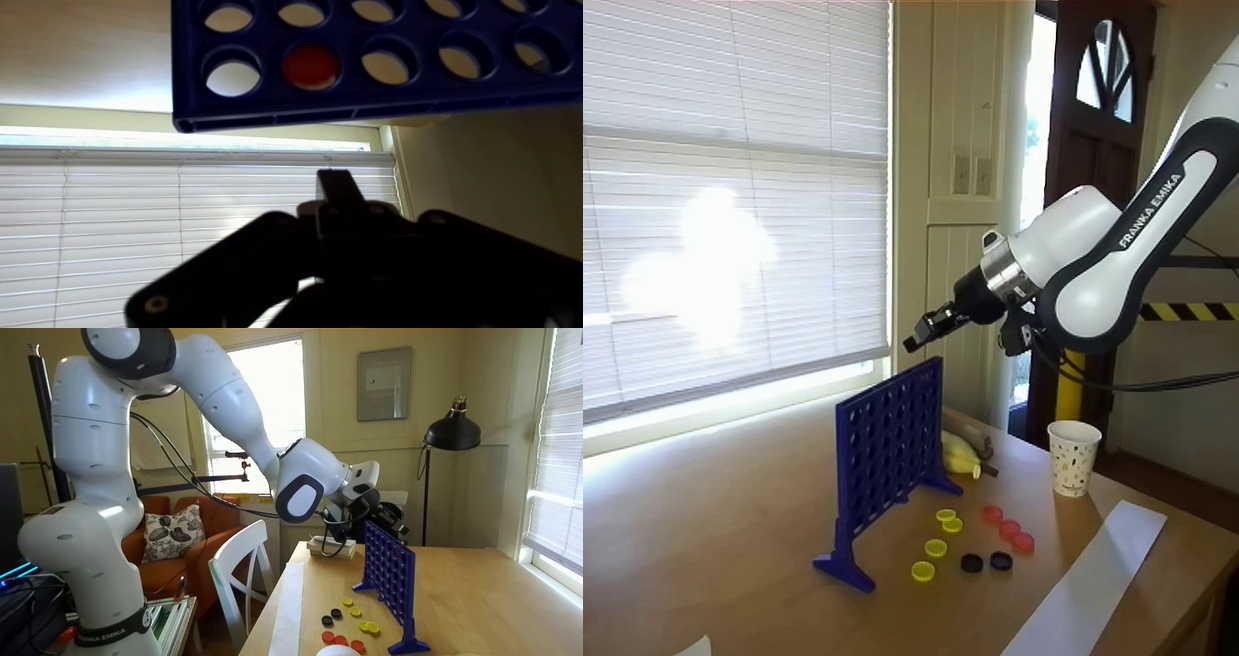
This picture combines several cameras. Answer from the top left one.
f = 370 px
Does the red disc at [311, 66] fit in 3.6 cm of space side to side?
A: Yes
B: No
A
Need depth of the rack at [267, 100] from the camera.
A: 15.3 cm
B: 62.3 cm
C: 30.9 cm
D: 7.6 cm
A
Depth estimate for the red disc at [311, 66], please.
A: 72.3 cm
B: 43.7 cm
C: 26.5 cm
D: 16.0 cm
D
